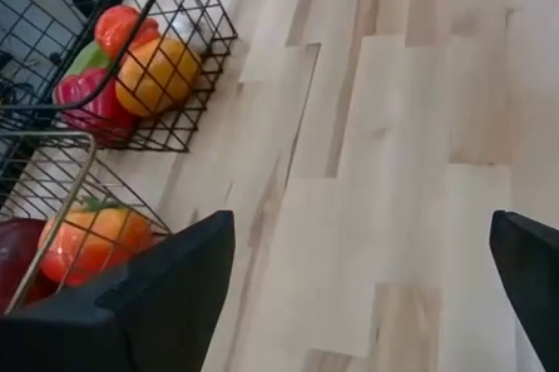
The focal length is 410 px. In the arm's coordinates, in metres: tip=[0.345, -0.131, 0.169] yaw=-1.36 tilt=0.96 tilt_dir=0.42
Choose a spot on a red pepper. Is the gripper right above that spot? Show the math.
Red pepper: pixel (100, 119)
Going straight down, the gripper lands at: (427, 336)
Gap right in the picture: about -0.290 m
Gap up in the picture: about 0.206 m
Picture right, in the arm's axes = (cos(yaw), sin(yaw)) = (cos(-1.36), sin(-1.36)) = (0.209, -0.978)
Picture up, in the arm's axes = (-sin(yaw), cos(yaw)) = (0.978, 0.209)
Move = gap right * picture right + gap up * picture up = -0.290 * (0.209, -0.978) + 0.206 * (0.978, 0.209) = (0.141, 0.327) m
New position = tip + move = (0.345, -0.131) + (0.141, 0.327) = (0.486, 0.196) m
Length of the move = sqrt(0.141^2 + 0.327^2) = 0.356 m
Lined up (within 0.02 m)? 0.356 >= 0.02, so no
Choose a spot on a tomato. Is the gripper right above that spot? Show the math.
Tomato: pixel (103, 234)
Going straight down, the gripper lands at: (427, 336)
Gap right in the picture: about -0.223 m
Gap up in the picture: about 0.071 m
Picture right, in the arm's axes = (cos(yaw), sin(yaw)) = (cos(-1.36), sin(-1.36)) = (0.209, -0.978)
Picture up, in the arm's axes = (-sin(yaw), cos(yaw)) = (0.978, 0.209)
Move = gap right * picture right + gap up * picture up = -0.223 * (0.209, -0.978) + 0.071 * (0.978, 0.209) = (0.023, 0.233) m
New position = tip + move = (0.345, -0.131) + (0.023, 0.233) = (0.368, 0.102) m
Length of the move = sqrt(0.023^2 + 0.233^2) = 0.234 m
Lined up (within 0.02 m)? 0.234 >= 0.02, so no
